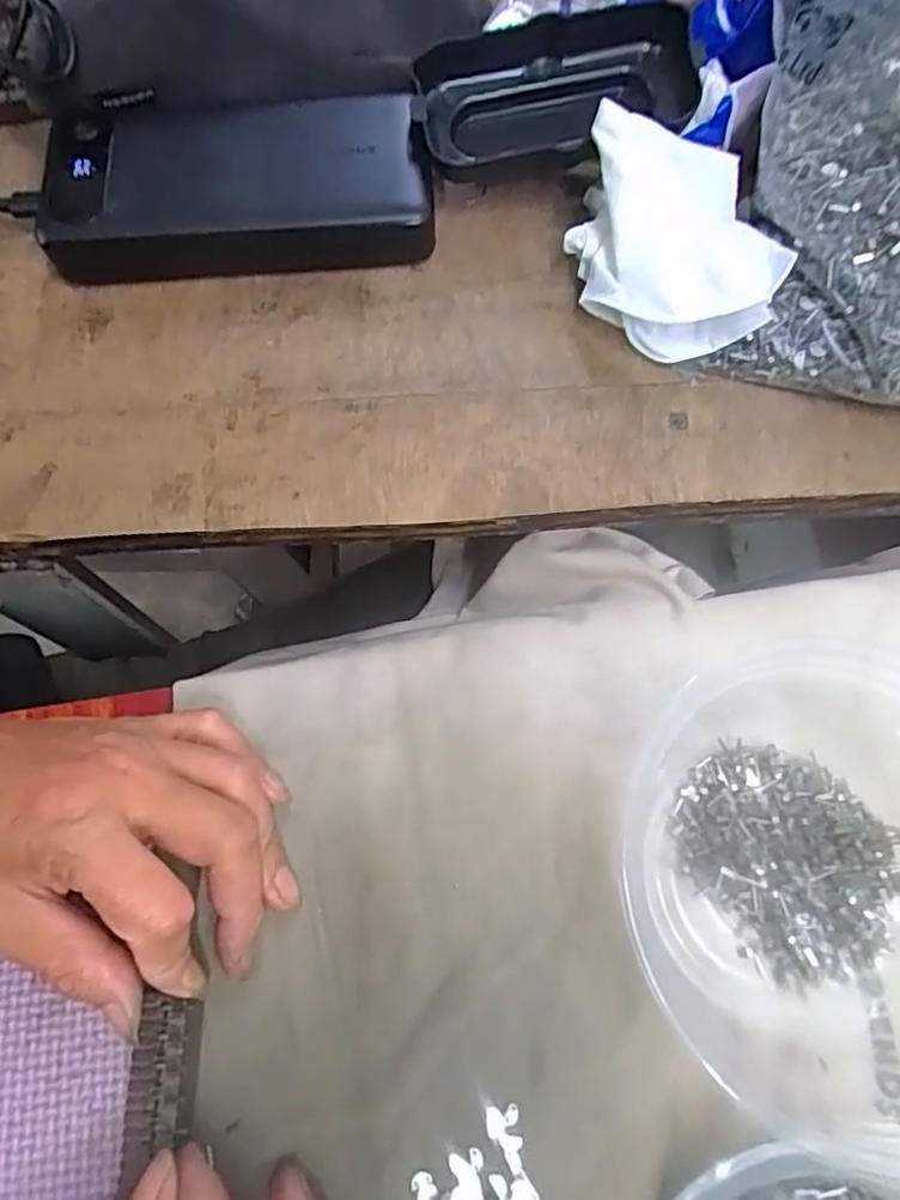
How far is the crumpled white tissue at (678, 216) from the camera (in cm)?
27.3
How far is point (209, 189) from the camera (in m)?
0.29
